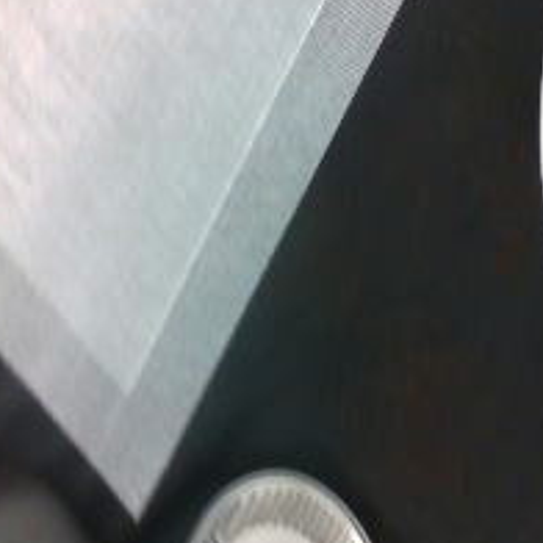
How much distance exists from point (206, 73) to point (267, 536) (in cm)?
21.2

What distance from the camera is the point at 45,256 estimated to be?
0.489m

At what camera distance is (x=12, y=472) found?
1.586 feet

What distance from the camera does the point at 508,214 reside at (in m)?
0.452

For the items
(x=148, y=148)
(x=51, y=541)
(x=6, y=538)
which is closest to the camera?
(x=6, y=538)

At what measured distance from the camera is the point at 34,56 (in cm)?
48.4

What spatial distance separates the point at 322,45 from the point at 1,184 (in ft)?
0.774

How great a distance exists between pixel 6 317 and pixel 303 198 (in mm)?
220

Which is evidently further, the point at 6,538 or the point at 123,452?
the point at 123,452

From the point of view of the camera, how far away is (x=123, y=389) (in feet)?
1.594

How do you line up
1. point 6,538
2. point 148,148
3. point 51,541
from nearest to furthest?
point 6,538, point 51,541, point 148,148

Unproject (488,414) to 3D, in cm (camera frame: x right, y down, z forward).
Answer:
(14.7, 6.4, 45.8)

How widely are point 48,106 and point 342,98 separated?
20.6 centimetres

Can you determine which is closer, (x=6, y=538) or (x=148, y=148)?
(x=6, y=538)

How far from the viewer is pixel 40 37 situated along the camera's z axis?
0.483 meters

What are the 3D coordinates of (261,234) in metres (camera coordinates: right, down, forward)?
(-0.007, -0.017, 0.471)

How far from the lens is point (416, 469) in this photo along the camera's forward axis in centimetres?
46.5

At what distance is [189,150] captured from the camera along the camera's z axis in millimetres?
475

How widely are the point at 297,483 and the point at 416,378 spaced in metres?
0.094

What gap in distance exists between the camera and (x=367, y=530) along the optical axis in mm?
470

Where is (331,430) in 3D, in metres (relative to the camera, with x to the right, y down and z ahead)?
(0.041, 0.074, 0.470)

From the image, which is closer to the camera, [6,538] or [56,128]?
[6,538]

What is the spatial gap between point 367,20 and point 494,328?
0.162 metres
